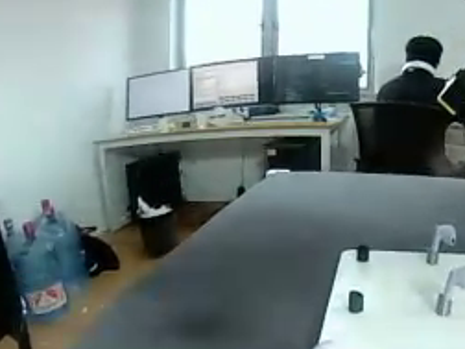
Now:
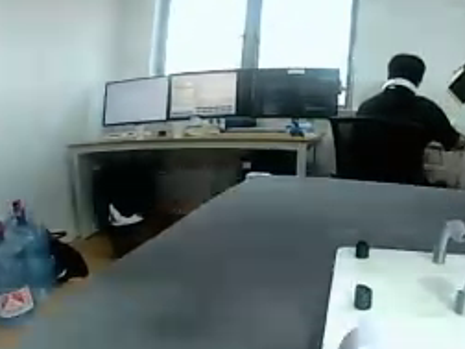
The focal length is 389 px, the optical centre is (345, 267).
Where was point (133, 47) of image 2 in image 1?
[152, 41]
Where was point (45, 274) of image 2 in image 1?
[77, 269]
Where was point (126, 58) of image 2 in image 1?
[146, 52]
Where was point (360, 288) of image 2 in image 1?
[353, 294]
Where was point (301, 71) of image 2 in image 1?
[321, 56]
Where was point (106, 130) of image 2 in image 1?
[130, 124]
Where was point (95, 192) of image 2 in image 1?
[123, 186]
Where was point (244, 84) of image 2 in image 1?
[265, 71]
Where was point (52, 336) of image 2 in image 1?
[96, 342]
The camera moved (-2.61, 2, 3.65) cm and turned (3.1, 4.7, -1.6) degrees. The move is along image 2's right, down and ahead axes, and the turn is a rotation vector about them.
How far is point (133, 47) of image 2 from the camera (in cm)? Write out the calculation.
Same point in image 1: (152, 41)
Lens distortion: too large to triangulate
Estimated depth ≈ 245.8 cm
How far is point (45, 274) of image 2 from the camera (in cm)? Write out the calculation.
Same point in image 1: (77, 269)
Lens distortion: too large to triangulate
Estimated depth ≈ 158.8 cm
